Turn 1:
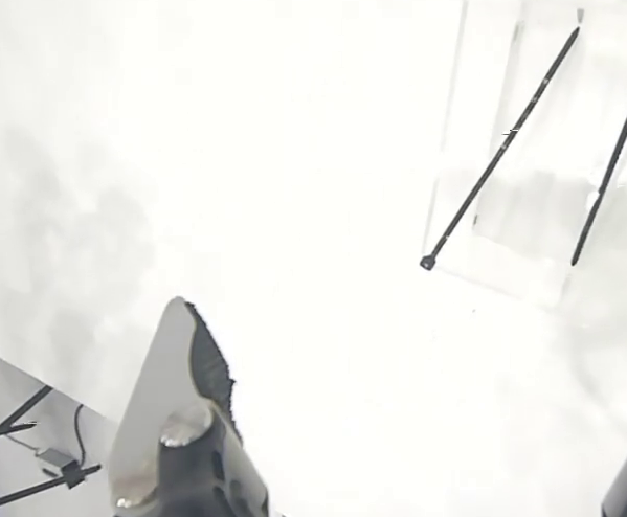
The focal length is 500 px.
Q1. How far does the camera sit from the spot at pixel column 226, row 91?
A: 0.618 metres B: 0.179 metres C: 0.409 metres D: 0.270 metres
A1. D

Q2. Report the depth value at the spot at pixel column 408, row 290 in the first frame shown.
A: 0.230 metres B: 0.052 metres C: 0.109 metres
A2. A

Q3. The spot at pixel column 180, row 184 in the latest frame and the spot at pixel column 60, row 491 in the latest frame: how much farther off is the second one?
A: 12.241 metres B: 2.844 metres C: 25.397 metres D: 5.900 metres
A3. B

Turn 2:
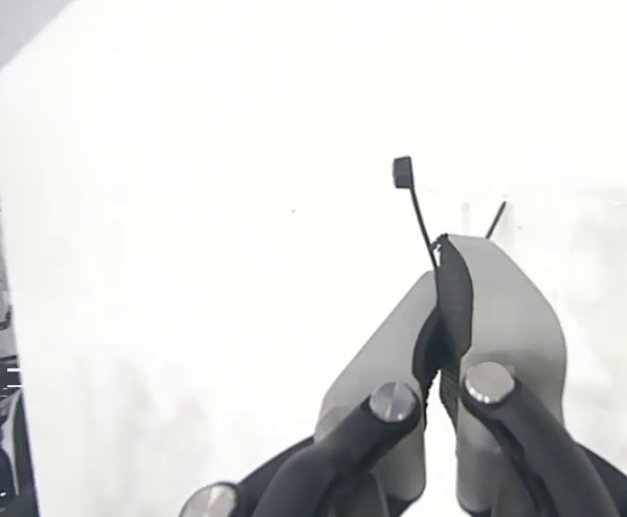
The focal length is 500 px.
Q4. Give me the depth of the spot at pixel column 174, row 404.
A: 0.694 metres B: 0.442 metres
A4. B

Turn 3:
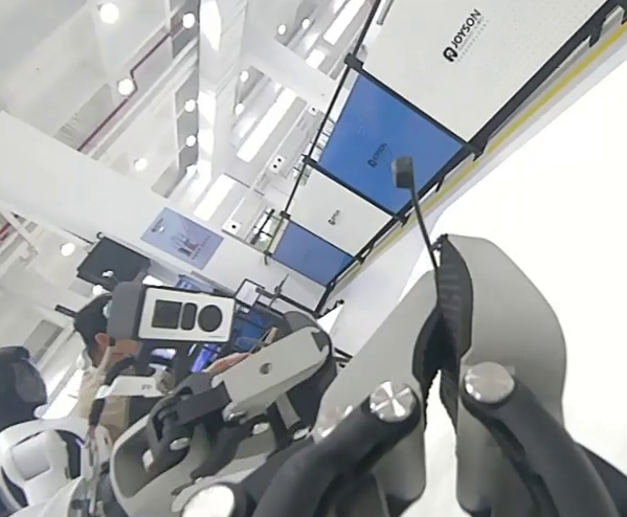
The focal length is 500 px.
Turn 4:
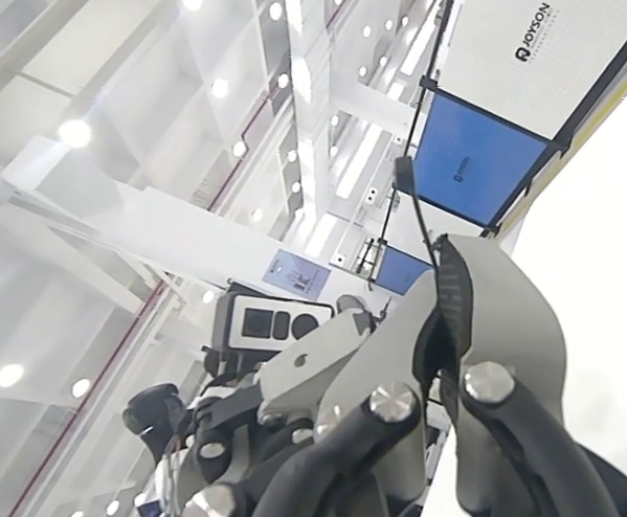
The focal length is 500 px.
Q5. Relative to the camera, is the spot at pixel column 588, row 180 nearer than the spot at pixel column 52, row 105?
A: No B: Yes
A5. B

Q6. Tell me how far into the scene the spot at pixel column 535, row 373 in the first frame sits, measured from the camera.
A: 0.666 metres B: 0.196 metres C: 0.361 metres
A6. B

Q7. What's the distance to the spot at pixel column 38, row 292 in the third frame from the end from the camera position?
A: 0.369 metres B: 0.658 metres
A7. B

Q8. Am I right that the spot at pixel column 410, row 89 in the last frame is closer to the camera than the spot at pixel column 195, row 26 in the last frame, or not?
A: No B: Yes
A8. A

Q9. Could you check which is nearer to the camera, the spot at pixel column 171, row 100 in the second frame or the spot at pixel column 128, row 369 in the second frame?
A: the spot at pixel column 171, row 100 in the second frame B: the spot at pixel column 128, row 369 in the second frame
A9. A

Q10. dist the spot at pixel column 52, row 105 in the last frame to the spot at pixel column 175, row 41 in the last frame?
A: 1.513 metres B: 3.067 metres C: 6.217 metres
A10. A

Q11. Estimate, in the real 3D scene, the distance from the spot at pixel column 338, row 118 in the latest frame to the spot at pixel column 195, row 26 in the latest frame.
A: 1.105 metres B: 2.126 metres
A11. B

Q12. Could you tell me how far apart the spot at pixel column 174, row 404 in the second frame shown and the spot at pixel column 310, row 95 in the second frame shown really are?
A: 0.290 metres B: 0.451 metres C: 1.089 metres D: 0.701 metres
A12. A

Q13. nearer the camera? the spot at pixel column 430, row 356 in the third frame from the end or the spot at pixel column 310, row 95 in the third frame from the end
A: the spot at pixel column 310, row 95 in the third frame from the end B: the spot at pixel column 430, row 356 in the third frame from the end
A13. B

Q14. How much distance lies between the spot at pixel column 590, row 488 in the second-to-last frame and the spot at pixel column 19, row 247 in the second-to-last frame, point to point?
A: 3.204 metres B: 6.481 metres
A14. B

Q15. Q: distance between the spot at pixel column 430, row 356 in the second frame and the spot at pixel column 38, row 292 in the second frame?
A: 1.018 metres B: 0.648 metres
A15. B

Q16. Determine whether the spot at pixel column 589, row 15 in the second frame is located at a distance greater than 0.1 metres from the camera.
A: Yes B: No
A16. A

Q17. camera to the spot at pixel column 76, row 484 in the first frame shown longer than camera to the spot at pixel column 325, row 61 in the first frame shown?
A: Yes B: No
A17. A

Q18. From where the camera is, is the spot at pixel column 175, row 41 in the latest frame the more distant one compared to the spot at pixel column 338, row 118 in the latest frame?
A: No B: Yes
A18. A

